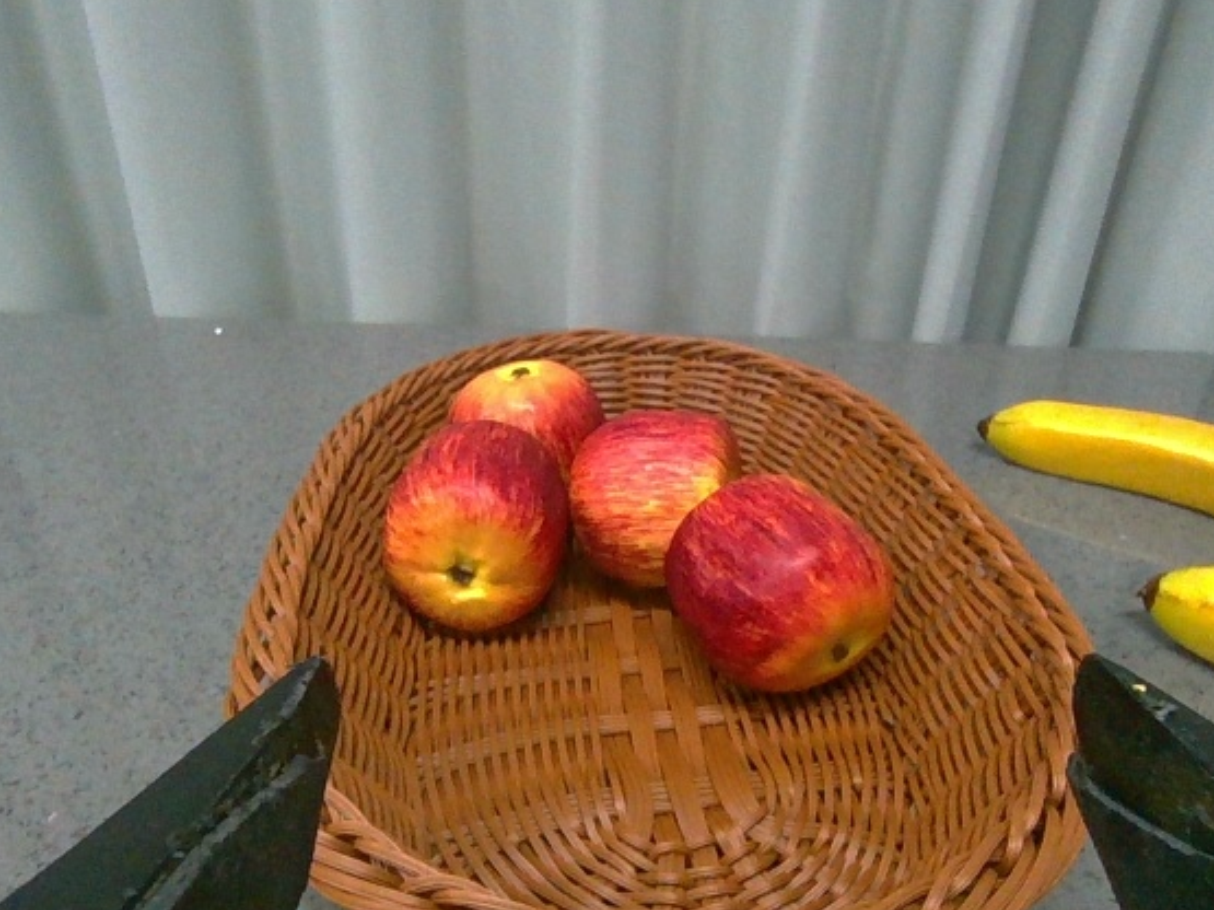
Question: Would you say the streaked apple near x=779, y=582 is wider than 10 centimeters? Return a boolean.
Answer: False

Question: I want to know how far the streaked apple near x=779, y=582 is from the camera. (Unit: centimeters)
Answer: Approximately 26.3 centimeters

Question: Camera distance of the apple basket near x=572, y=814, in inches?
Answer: Approximately 9.9 inches

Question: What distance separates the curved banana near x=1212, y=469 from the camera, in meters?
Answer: Approximately 0.428 meters

